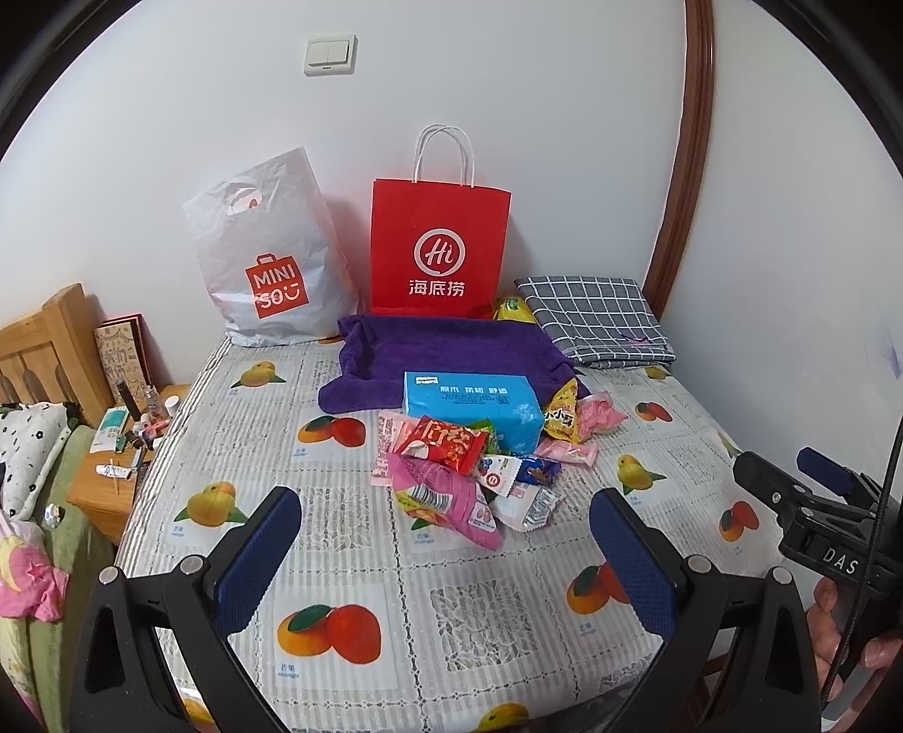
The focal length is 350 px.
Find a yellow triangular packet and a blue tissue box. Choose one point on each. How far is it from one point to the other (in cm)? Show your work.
Yellow triangular packet: at (560, 415), depth ≈ 40.0 cm
Blue tissue box: at (470, 404), depth ≈ 37.5 cm
Gap in the image plane ≈ 11.2 cm
Depth gap = 40.0 - 37.5 = 2.5 cm
Straight-line distance = sqrt(gap in the image plane^2 + depth gap^2) = sqrt(11.2^2 + 2.5^2) = 11.5 cm
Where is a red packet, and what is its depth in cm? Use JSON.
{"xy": [443, 443], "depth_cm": 30.1}
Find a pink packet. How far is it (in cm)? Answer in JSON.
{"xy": [451, 504], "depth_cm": 26.9}
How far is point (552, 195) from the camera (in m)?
0.60
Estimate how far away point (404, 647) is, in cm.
21.2
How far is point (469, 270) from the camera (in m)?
0.57
